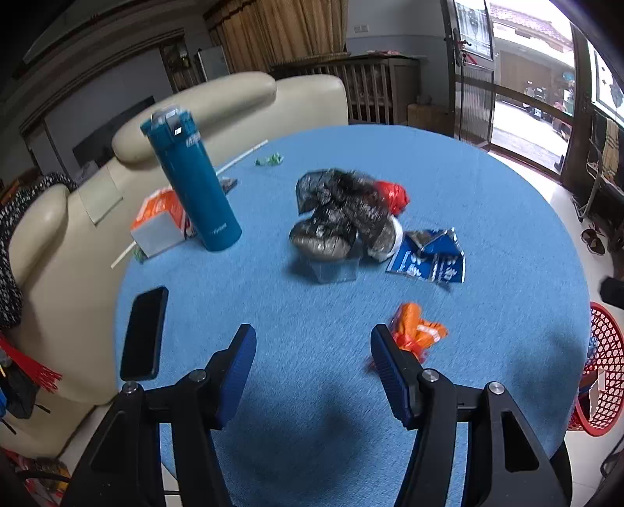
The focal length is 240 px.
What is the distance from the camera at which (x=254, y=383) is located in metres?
0.21

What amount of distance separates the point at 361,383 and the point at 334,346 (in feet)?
0.15

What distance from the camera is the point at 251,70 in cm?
282.3

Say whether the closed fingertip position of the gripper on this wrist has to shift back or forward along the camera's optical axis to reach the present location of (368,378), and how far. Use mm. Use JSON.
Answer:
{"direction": "forward", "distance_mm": 62}

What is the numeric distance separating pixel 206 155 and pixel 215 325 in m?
0.22

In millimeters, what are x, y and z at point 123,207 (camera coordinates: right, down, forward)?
(-490, -157, 466)

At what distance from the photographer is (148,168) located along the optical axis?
480mm

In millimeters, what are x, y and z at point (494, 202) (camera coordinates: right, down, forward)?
(314, -111, 313)

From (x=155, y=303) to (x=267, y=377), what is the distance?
204 millimetres

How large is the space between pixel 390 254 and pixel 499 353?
0.17 meters

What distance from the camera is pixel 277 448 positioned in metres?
0.16

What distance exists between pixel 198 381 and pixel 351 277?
21.1 cm

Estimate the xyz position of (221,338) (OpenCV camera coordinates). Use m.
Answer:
(-0.100, 0.078, 0.246)

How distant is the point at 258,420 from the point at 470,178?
20.17 inches

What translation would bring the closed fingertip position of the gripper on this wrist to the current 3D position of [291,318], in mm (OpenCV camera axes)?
(-21, 19, 118)

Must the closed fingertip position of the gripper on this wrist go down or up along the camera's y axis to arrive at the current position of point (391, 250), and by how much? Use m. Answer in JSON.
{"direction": "up", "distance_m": 0.053}

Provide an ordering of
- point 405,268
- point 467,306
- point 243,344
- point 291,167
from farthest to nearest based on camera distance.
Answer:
1. point 291,167
2. point 405,268
3. point 467,306
4. point 243,344

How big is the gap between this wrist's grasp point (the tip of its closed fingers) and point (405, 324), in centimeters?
10.2

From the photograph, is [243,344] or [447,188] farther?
[447,188]

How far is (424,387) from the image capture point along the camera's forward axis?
0.07 meters

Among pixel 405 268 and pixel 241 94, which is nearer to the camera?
pixel 405 268

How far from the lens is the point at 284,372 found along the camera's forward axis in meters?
0.21

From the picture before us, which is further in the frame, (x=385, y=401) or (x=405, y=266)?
(x=405, y=266)

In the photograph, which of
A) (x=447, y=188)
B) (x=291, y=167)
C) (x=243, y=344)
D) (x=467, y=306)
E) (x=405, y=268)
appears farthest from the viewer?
(x=291, y=167)

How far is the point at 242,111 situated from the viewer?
0.58 meters

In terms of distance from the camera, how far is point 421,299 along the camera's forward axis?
0.23m

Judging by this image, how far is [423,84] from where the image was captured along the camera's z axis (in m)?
1.65
